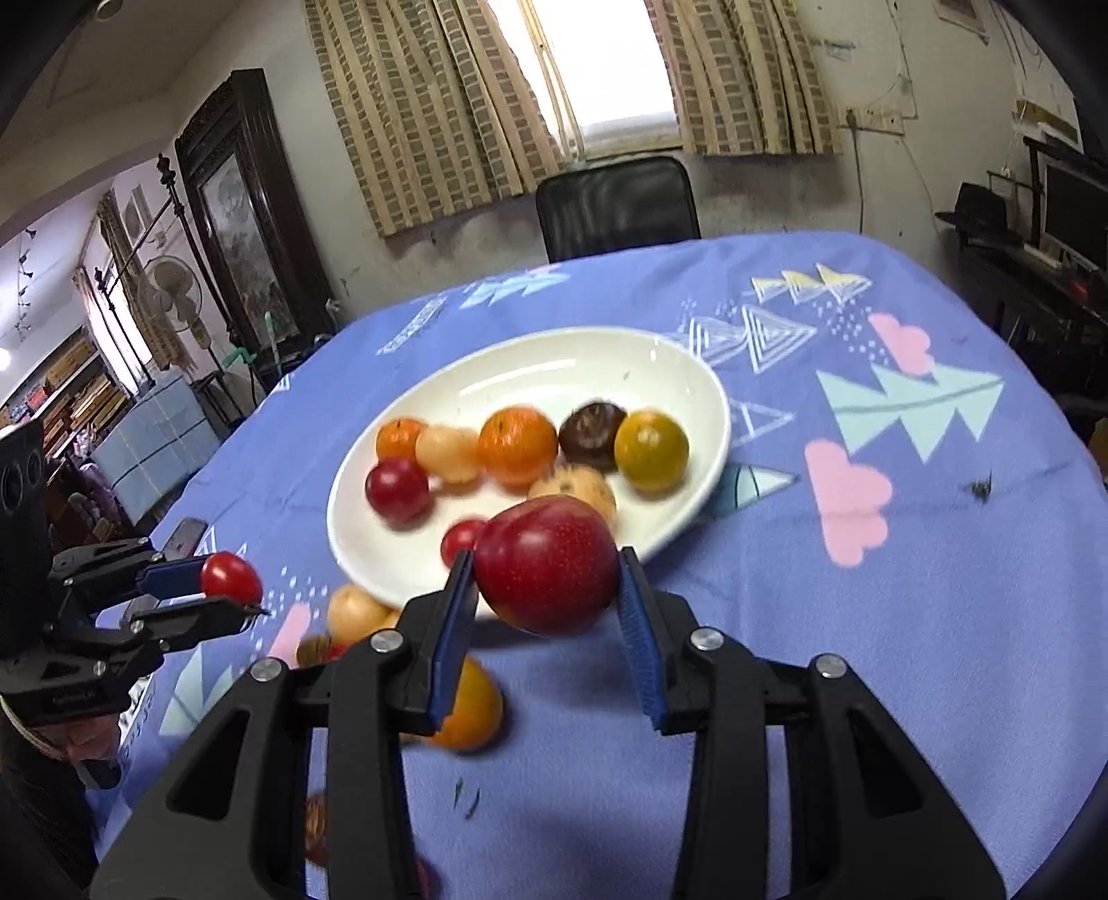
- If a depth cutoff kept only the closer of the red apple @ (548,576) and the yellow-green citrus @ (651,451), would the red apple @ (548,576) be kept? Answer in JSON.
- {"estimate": "yes"}
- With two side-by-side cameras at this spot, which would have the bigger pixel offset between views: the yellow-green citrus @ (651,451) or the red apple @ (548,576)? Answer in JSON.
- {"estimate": "the red apple"}
